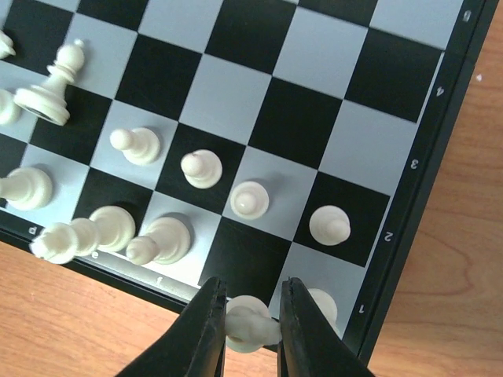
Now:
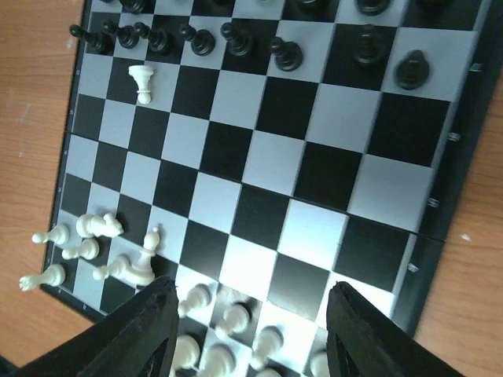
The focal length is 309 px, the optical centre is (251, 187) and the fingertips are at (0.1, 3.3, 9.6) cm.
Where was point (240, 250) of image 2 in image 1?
[216, 77]
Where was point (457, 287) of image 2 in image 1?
[468, 134]
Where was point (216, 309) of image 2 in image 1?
[168, 162]
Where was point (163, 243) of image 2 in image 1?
[89, 68]
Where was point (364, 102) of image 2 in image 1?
out of view
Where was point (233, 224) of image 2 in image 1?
[210, 38]
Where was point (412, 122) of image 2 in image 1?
out of view
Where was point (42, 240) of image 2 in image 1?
out of view
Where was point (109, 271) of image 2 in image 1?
out of view
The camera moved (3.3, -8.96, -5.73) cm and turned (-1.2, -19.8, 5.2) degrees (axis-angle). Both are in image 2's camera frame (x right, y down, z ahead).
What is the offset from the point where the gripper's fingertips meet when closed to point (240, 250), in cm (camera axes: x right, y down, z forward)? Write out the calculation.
Match in image 1: (216, 77)
Lens distortion: small
Corrected for the turn = (216, 77) rotated by (1.2, 19.8, -5.2) degrees = (314, 67)
Parallax in y = 67 - 250 = -183 px
Pixels from centre = 67 - 187 = -120 px
Depth = (focal length · move down - pixels from centre · move ahead) / parallax = (309 · (-8.96) - (-120) · (-5.73)) / (-183) = (-2768.64 - 687.6) / (-183) = -3456.24 / (-183) = 18.9 cm
Right of the camera = (x - centre x) · depth / focal length = (240 - 251) · 18.9 / 309 = -0.7 cm
Down from the camera = (y - centre y) · depth / focal length = (250 - 187) · 18.9 / 309 = 3.9 cm
Offset = (right, down, depth) - fingertips = (-0.7, 3.9, 18.9) - (0.1, 3.3, 9.6) = (-0.8, 0.6, 9.3) cm
Between the fingers? no
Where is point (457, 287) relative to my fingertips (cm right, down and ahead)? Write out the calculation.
Match in image 1: (468, 134)
Lens distortion: small
Corrected for the turn = (468, 134) rotated by (1.2, 19.8, -5.2) degrees = (682, 70)
Parallax in x = 682 - 457 = 225 px
Pixels from centre = 682 - 251 = 431 px
Depth = (focal length · move right - pixels from centre · move ahead) / parallax = (309 · 3.3 - 431 · (-5.73)) / 225 = (1019.7 - (-2469.63)) / 225 = 3489.33 / 225 = 15.5 cm
Right of the camera ≈ 10.5 cm
Down from the camera ≈ 5.1 cm
Offset = (right, down, depth) - fingertips = (10.5, 5.1, 15.5) - (0.1, 3.3, 9.6) = (10.4, 1.8, 5.9) cm
Between the fingers? no
